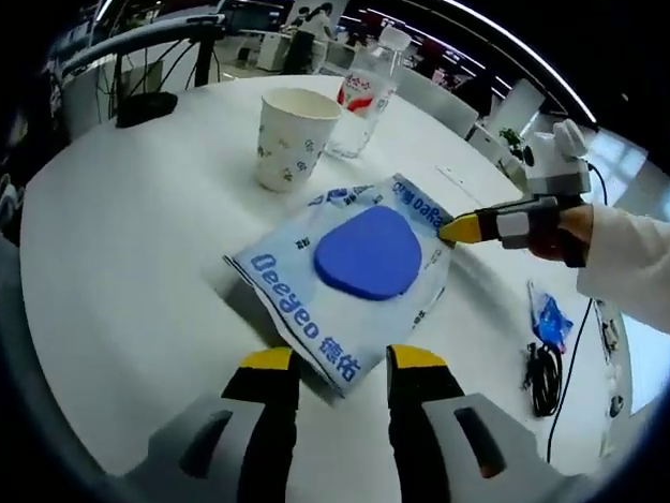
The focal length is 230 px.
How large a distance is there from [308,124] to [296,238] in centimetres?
8.1

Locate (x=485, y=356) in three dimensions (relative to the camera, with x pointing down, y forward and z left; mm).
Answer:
(103, 167, -144)

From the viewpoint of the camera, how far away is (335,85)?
528mm

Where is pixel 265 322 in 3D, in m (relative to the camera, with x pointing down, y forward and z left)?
(0.043, 0.130, 0.043)

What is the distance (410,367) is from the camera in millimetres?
85

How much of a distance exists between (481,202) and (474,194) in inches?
0.87

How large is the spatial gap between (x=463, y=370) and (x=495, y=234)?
0.428 feet

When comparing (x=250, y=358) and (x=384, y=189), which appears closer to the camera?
(x=250, y=358)

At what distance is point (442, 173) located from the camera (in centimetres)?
37.6

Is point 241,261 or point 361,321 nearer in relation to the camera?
point 241,261

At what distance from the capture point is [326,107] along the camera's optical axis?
17.2 cm

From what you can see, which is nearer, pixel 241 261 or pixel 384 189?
pixel 241 261

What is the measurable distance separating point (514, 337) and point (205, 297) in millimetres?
316

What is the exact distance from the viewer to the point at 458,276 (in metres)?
0.218

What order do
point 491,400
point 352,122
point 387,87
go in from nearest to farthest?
point 491,400 → point 387,87 → point 352,122

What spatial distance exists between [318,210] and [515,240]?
19.2cm

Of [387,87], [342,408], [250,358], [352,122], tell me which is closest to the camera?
[250,358]

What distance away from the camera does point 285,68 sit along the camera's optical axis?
2.543m

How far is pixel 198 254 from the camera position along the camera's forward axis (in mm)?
137

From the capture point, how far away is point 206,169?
18.2cm

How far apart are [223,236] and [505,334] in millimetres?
301

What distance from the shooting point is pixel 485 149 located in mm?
2306

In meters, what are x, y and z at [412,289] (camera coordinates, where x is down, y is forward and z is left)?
(0.031, 0.175, -0.063)
